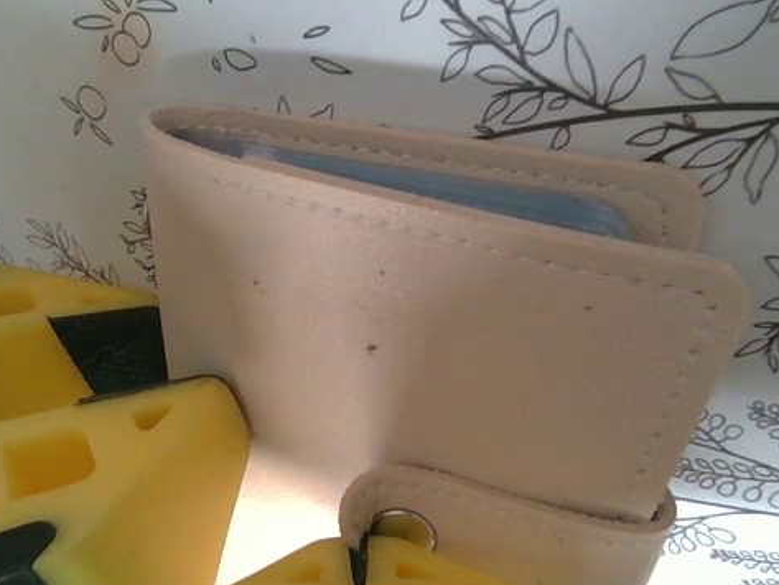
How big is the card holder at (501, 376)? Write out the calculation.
Actual size ≈ 7.4 cm
Opposite edges: (154, 234), (697, 417)
Apparent size = √((697 − 154)² + (417 − 234)²) = 573 px
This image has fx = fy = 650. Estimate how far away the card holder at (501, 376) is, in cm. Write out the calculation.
Depth = focal length × actual size / apparent size = 650 × 7.4 / 573 = 8.4 cm
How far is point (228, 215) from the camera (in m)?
0.082
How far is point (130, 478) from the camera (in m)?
0.077
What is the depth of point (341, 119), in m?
0.087
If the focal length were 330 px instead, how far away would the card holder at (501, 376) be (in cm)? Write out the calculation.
Depth = focal length × actual size / apparent size = 330 × 7.4 / 573 = 4.3 cm
